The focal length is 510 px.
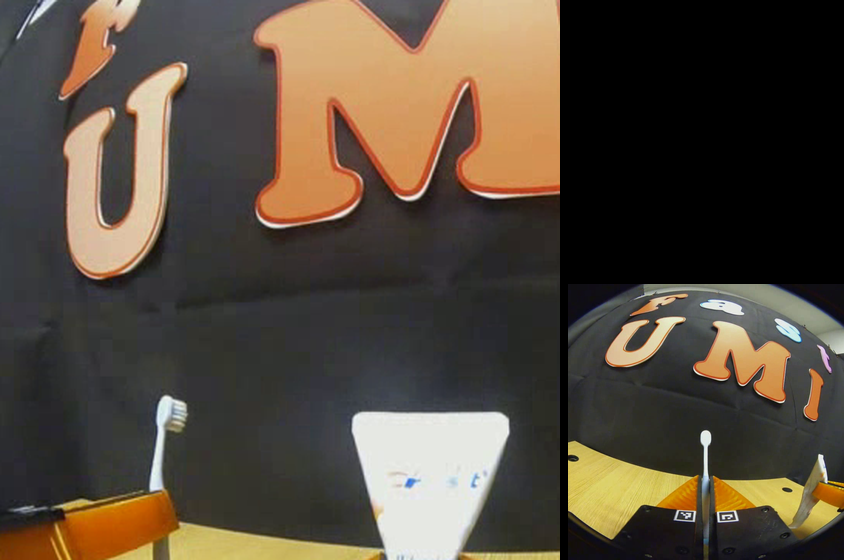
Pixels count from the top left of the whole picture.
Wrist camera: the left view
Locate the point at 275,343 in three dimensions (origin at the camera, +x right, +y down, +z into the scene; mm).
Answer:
(-6, 79, 557)

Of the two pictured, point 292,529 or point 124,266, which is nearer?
point 292,529

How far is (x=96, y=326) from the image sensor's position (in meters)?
0.746

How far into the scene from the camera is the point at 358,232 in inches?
19.58

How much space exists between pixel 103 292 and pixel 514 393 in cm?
59.2

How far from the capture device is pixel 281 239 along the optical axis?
550mm

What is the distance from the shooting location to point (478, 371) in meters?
0.433

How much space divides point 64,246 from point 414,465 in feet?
2.648

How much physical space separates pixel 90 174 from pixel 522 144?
64.9 centimetres

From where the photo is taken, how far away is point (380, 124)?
1.567 feet

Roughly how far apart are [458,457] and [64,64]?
112.7 cm

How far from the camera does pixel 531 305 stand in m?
0.405

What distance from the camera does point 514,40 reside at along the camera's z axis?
1.316 feet

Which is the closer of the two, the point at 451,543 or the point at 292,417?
the point at 451,543

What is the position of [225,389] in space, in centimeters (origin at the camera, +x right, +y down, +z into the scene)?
(-7.0, 14.9, 60.0)

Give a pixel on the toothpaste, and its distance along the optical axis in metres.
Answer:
(426, 509), 0.123 metres

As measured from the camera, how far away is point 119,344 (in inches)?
28.05

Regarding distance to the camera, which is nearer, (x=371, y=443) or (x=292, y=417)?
(x=371, y=443)
